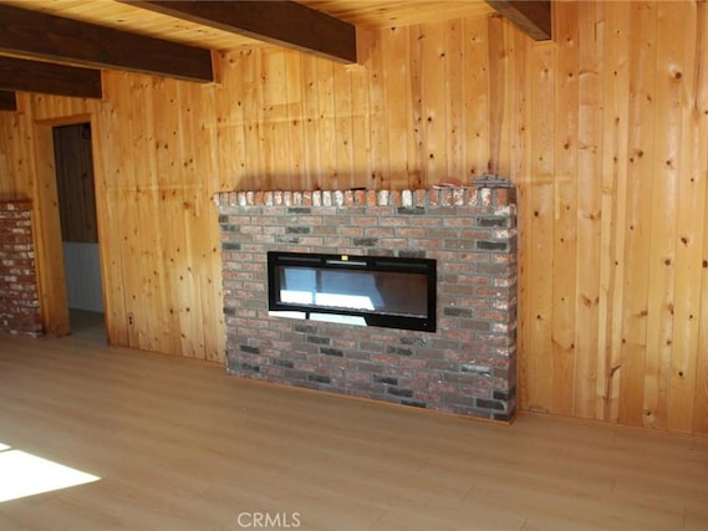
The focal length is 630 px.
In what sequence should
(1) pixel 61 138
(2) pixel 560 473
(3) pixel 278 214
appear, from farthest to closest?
(1) pixel 61 138
(3) pixel 278 214
(2) pixel 560 473

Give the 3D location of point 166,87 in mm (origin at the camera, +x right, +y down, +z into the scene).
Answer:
(-1548, -1466, 5154)

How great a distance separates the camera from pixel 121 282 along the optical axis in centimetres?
577

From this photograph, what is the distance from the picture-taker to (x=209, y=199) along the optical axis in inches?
200

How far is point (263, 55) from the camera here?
463 cm

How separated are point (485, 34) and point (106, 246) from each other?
12.8 ft

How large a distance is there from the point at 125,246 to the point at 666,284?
14.5 ft

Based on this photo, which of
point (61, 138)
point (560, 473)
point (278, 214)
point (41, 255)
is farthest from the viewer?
point (61, 138)

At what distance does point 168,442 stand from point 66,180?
17.3ft

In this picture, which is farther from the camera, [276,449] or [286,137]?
[286,137]

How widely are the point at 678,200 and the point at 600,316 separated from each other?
30.5 inches

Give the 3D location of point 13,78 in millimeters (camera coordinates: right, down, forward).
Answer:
(-2641, -1446, 4836)

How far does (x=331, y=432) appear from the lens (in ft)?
12.4

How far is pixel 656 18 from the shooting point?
11.0ft

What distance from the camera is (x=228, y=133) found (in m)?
4.89

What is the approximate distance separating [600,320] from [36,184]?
5.35 m

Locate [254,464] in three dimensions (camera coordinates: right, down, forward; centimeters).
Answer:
(-54, 108, 339)

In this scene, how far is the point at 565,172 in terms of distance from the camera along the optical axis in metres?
3.69

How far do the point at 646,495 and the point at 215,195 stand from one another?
3.41 meters

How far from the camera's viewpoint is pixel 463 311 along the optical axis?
390cm

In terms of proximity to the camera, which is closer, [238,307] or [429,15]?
[429,15]

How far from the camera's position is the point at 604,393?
375cm

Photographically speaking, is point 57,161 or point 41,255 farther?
point 57,161
